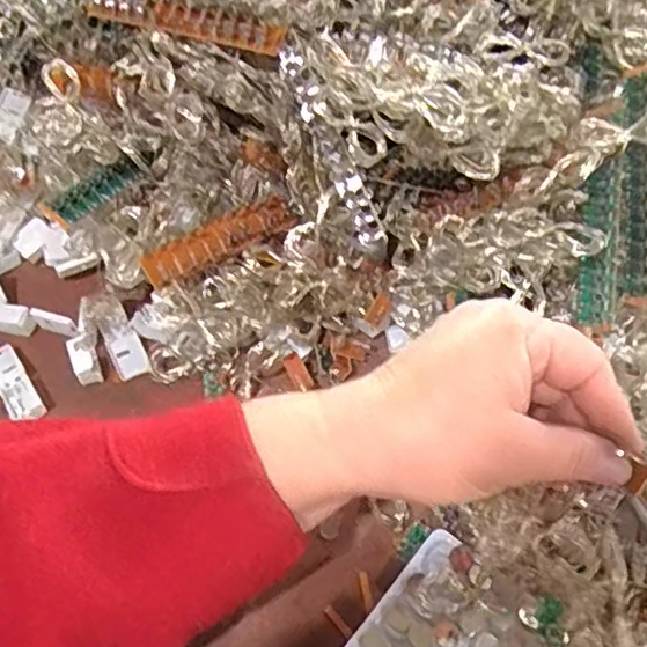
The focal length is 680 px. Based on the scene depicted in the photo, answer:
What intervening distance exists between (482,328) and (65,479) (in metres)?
0.165

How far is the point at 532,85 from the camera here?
0.361 meters

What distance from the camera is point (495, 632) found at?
0.960ft

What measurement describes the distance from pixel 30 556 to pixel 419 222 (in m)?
0.297

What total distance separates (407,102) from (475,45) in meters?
0.105

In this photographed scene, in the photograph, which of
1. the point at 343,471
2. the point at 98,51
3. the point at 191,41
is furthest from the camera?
the point at 98,51

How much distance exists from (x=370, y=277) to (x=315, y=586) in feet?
0.642

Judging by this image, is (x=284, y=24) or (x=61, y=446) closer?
(x=61, y=446)

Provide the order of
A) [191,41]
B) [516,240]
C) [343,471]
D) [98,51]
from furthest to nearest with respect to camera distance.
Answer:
1. [98,51]
2. [191,41]
3. [516,240]
4. [343,471]

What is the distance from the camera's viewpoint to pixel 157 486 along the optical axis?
24.1cm

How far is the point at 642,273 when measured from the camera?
1.234ft

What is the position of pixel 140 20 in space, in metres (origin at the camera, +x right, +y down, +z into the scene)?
(-0.113, -0.187, 0.427)

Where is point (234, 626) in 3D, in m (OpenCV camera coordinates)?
(-0.042, 0.144, 0.319)

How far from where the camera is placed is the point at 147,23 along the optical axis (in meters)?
0.425

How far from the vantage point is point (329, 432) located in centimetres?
24.2

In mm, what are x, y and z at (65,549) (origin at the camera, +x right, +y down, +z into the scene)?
(-94, 82, 246)

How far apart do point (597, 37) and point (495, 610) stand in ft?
1.086

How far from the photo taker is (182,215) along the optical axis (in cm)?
43.9

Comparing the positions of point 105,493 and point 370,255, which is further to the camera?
point 370,255

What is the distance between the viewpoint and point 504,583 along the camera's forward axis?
303 mm

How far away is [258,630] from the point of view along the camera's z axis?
1.042 feet

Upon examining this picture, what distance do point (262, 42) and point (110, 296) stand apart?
179mm

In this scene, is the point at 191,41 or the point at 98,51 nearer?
the point at 191,41
